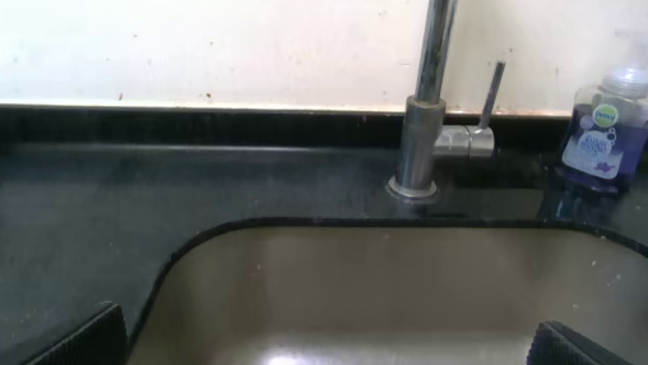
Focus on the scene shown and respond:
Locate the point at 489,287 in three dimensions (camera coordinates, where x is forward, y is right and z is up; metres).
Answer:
(0.434, 0.173, -0.110)

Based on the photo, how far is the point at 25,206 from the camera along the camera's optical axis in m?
0.393

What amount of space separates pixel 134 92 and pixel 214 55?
0.104m

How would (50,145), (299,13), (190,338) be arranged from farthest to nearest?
(50,145)
(299,13)
(190,338)

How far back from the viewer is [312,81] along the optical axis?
1.558 feet

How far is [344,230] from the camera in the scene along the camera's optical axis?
39.5cm

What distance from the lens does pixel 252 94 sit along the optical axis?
1.578 ft

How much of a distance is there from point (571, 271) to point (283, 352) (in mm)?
312

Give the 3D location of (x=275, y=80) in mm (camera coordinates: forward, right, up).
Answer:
(473, -54, 116)

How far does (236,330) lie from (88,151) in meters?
0.266

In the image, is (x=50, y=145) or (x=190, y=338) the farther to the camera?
(x=50, y=145)

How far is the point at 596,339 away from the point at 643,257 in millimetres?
104

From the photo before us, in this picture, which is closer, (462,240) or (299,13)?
(462,240)

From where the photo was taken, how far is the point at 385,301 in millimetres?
439

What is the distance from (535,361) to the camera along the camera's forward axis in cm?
9.5

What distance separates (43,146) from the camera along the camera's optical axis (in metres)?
0.483

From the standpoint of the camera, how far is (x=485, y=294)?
43.8cm
